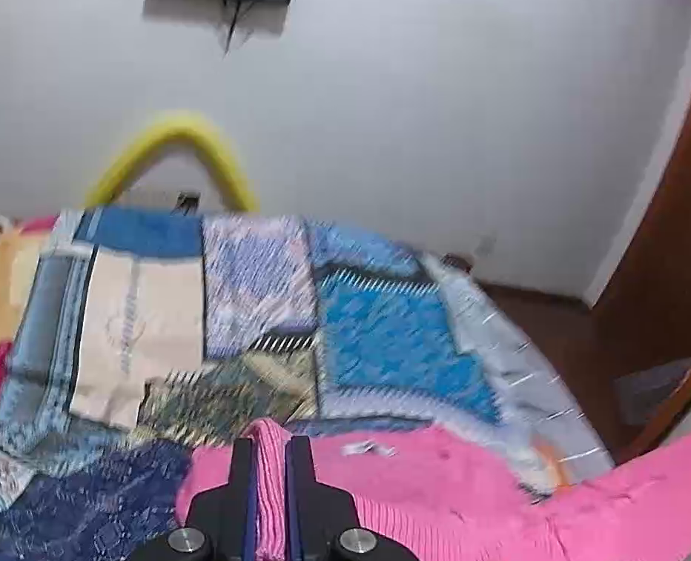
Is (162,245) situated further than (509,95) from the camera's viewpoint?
No

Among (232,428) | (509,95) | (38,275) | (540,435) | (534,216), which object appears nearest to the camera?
(232,428)

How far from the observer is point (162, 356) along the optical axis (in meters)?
0.547

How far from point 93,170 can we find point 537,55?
164.6 centimetres

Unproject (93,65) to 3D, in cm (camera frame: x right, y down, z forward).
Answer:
(-71.9, -67.9, 111.3)

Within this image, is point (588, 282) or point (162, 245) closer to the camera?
point (162, 245)

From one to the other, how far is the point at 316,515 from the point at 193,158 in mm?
1461

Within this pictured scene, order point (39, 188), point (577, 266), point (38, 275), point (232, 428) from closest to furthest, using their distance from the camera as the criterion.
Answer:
point (232, 428) < point (38, 275) < point (39, 188) < point (577, 266)

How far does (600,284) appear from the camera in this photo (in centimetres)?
226.7

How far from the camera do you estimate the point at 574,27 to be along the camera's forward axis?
1.448 meters

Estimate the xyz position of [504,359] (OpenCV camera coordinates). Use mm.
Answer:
(275, 126, 742)

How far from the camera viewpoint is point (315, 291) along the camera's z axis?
0.686m

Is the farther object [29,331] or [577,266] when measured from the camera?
[577,266]

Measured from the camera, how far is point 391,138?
1.558 metres

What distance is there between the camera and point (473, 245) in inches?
76.76

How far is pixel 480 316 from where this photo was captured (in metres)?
0.813

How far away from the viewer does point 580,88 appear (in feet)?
5.313

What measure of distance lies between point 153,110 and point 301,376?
1.109 m

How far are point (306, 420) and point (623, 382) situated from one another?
1829 mm

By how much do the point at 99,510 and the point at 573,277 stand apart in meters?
2.453

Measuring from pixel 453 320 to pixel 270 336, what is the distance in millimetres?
300

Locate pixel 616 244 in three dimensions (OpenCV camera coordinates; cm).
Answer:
(148.8, -23.5, 217.6)

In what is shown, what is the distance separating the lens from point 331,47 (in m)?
1.316
